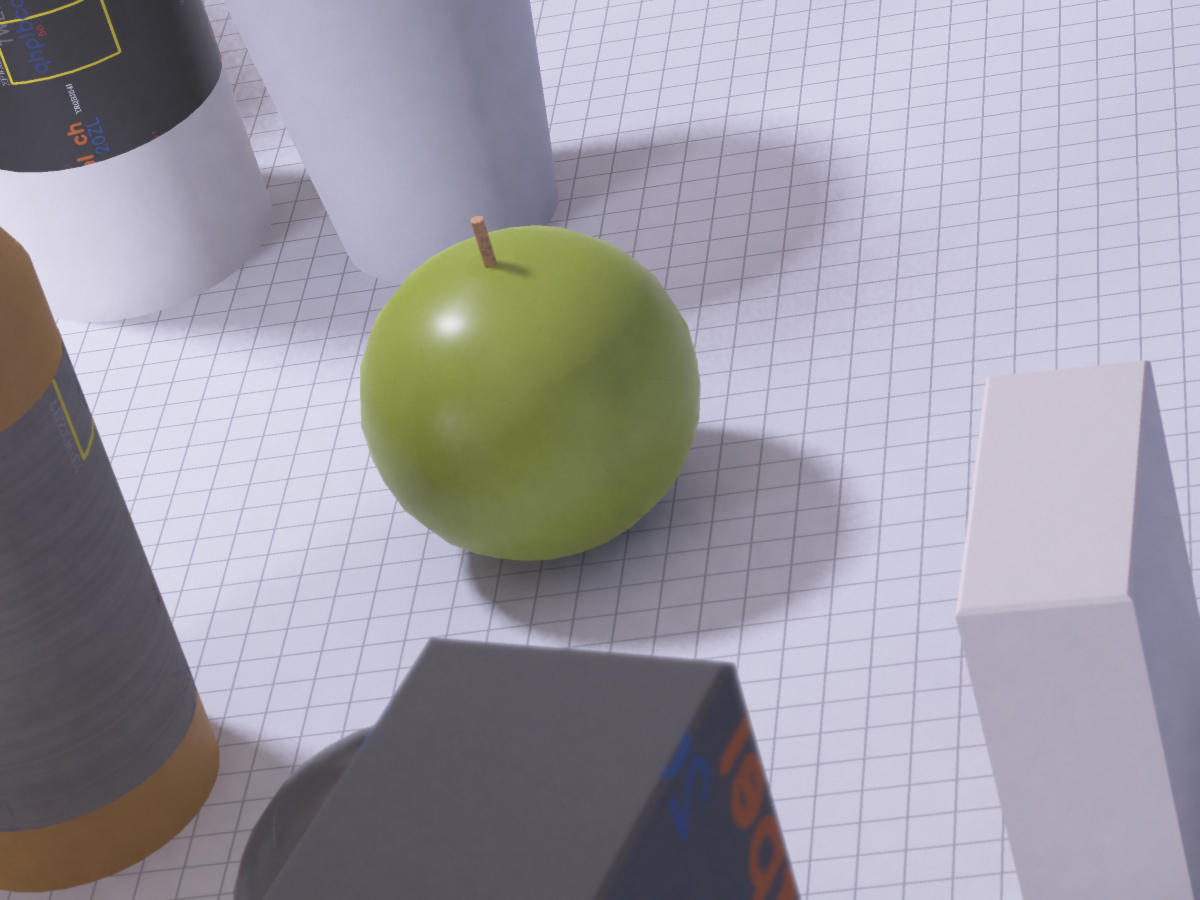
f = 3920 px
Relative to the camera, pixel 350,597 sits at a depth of 30.1 in.
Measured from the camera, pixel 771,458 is 30.2 in away.
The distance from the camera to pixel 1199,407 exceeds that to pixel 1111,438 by 4.7 in.
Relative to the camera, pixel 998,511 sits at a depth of 24.4 in.
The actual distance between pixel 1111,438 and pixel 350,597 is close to 7.5 in.
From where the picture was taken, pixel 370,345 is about 29.3 in away.
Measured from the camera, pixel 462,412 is 28.4 in away.
